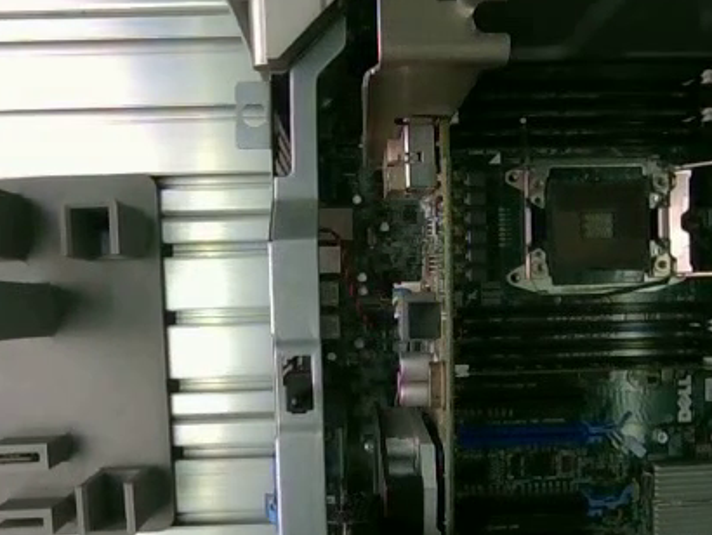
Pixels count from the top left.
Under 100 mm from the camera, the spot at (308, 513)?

No.

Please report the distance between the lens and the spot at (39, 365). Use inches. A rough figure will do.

16 in.

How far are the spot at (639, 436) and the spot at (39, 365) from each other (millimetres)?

348 mm.

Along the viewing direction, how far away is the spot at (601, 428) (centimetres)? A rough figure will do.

38 cm.

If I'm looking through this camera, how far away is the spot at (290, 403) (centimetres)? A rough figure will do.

23 cm.

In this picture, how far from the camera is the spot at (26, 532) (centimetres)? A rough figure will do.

37 cm.

